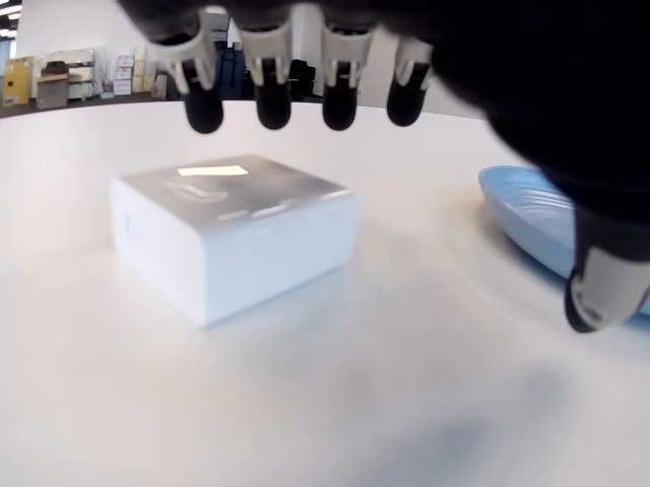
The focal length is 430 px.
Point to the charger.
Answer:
[234, 234]

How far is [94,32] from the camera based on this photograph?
14.780 feet

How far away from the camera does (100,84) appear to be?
4861 mm

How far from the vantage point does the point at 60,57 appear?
13.955 ft

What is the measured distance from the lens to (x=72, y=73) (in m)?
4.41
